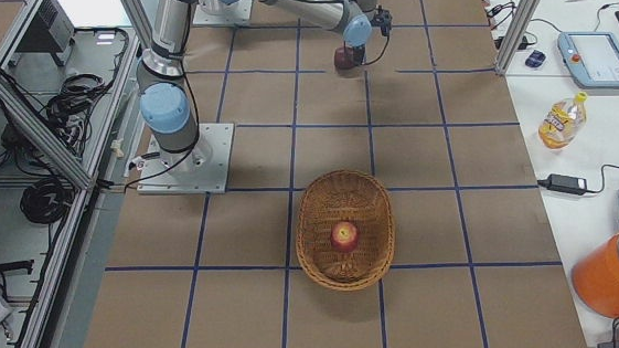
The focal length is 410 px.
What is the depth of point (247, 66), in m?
1.44
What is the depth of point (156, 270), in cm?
106.1
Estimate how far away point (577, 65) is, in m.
1.49
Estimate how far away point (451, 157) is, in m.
1.23
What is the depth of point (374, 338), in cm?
97.2
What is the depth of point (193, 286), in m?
1.04
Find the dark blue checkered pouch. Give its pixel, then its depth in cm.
(534, 60), 153.0 cm
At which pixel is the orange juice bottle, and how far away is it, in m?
(565, 118), 1.257 m
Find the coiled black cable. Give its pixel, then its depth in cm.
(45, 200), 200.0 cm
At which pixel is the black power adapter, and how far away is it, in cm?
(558, 182), 125.5 cm
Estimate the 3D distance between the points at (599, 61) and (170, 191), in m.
1.59
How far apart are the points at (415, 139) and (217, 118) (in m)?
0.64
